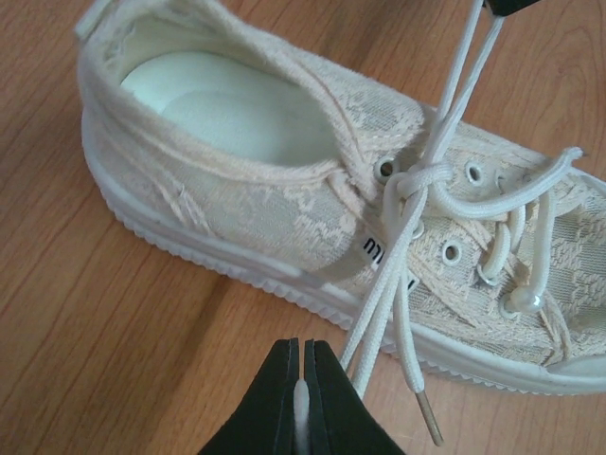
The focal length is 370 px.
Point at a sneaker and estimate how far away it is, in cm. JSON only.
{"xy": [261, 144], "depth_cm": 11.4}
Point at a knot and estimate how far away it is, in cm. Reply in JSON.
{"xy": [418, 177], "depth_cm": 10.6}
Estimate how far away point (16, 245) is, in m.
0.148
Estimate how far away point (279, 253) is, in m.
0.115
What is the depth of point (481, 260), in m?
0.124
